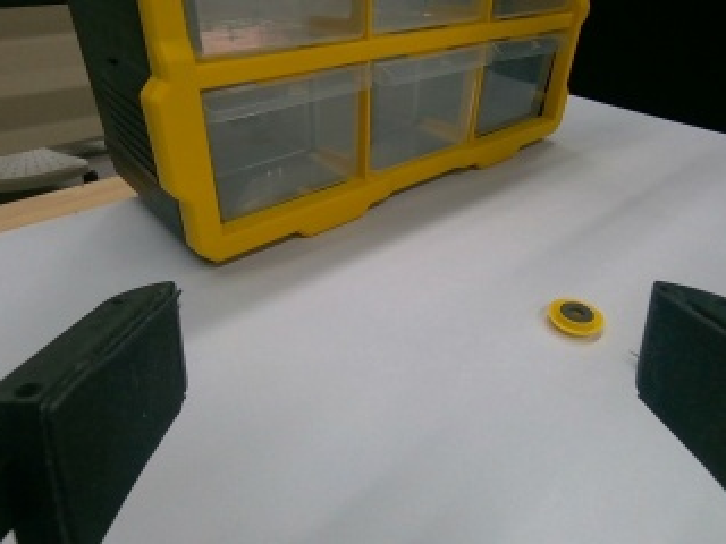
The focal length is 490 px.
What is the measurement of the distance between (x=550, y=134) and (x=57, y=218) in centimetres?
46.5

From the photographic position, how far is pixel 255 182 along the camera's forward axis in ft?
1.014

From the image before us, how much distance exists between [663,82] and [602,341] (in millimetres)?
622

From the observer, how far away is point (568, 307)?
10.82 inches

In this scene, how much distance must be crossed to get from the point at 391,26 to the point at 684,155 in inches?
13.32

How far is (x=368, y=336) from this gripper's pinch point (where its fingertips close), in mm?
150

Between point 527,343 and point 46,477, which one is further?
point 527,343

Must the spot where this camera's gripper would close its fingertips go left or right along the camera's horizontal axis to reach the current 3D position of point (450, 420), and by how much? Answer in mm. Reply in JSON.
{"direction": "right", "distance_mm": 30}

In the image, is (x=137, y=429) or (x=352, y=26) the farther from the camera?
(x=352, y=26)

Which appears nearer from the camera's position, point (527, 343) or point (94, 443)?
point (94, 443)

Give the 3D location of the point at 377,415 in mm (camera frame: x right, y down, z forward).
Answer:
(7, 64, 219)

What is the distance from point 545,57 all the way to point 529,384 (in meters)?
0.343

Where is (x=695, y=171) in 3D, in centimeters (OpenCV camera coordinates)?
(30.4, -9.3, 45.1)

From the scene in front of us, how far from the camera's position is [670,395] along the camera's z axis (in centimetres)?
8.2

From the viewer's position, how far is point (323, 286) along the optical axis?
29.6 cm

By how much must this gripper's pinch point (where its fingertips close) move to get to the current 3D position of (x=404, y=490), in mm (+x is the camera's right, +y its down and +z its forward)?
(8, 77, 76)

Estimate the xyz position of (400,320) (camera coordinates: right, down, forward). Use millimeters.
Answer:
(21, 27, 272)

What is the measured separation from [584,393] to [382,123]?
22.5 centimetres

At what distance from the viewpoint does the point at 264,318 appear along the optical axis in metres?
0.272

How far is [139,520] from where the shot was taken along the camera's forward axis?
0.177 metres

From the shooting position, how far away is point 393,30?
32.6 cm

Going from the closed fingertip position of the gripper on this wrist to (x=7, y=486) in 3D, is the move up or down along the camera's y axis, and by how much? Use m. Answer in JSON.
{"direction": "down", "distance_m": 0.018}

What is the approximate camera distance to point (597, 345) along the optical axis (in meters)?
0.259

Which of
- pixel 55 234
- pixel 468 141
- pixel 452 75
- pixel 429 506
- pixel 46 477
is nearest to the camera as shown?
pixel 46 477

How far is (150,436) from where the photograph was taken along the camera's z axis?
0.265 feet

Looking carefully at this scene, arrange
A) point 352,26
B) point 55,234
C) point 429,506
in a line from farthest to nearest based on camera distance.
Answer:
point 55,234
point 352,26
point 429,506
